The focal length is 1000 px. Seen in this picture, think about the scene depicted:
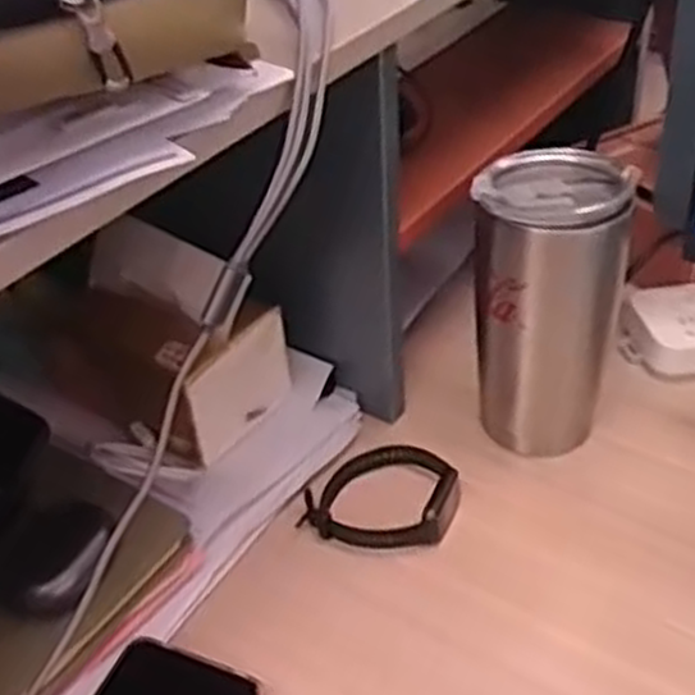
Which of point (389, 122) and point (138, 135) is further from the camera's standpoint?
point (389, 122)

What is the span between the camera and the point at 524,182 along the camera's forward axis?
22.50 inches

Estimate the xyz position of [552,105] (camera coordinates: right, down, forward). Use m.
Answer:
(0.147, -0.174, 0.715)

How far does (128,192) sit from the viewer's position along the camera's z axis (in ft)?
1.25

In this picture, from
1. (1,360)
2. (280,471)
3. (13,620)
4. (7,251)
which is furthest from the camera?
(1,360)

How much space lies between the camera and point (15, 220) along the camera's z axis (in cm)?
34.8

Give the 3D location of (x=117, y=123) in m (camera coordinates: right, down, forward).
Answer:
(-0.088, -0.085, 0.373)

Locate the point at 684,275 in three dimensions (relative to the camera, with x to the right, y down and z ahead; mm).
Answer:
(242, -52, 724)

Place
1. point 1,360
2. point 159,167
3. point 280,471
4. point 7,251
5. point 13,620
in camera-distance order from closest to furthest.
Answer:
point 7,251 → point 159,167 → point 13,620 → point 280,471 → point 1,360

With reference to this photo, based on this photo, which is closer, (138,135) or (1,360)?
(138,135)

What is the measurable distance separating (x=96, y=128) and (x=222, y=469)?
0.963 ft

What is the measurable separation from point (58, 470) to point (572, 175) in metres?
0.34

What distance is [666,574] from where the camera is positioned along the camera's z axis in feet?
2.05

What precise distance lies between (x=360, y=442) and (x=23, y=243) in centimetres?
33.3

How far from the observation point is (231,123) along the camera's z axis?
1.382ft

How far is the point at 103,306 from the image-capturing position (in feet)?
2.11

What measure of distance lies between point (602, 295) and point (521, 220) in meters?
0.07

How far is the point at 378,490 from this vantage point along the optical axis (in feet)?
1.99

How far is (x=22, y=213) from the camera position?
0.35 m

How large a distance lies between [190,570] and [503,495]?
0.653ft

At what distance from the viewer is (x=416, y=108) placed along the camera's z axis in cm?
67.8

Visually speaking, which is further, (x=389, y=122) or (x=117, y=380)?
(x=117, y=380)

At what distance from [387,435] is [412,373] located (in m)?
0.07
